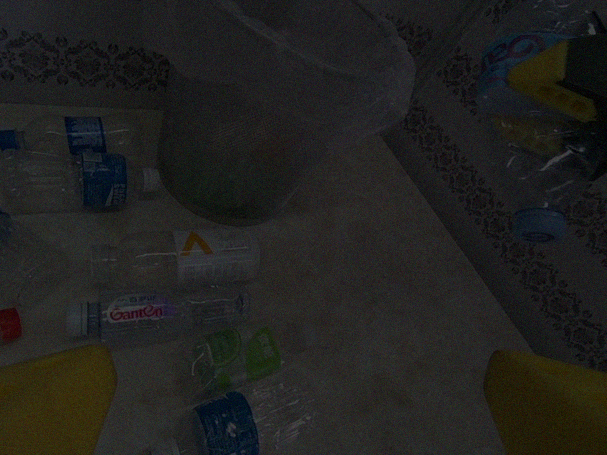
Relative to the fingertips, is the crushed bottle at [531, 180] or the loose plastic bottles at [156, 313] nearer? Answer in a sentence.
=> Closer one's the crushed bottle.
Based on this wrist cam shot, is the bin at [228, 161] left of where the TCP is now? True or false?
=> True.
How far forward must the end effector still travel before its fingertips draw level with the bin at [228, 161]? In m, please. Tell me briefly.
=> About 0.361 m along the axis.
